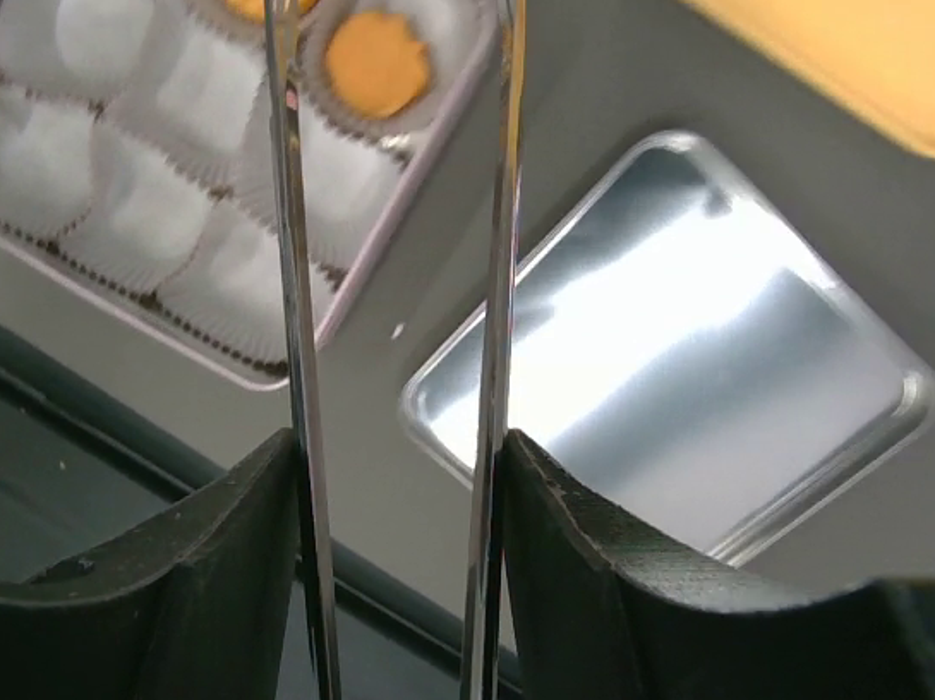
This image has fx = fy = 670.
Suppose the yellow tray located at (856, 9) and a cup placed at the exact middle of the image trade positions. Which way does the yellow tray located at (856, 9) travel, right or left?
left

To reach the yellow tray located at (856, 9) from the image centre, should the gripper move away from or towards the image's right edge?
towards

